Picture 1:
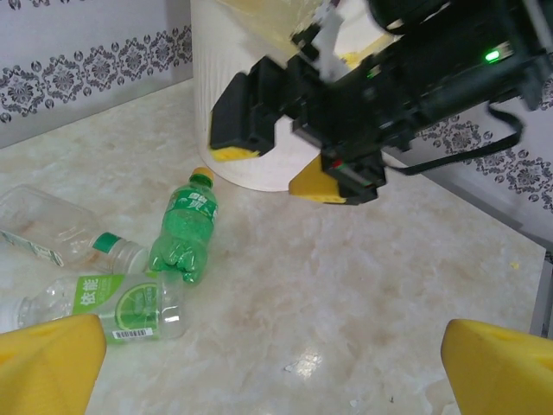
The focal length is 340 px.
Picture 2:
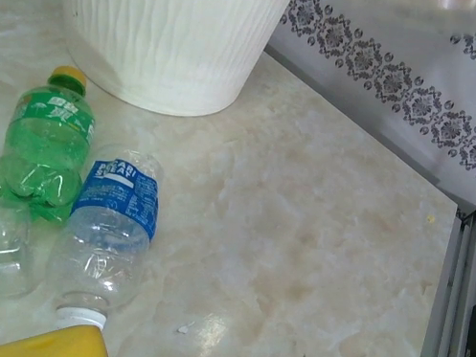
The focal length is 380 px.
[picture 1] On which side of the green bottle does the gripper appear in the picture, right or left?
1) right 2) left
1

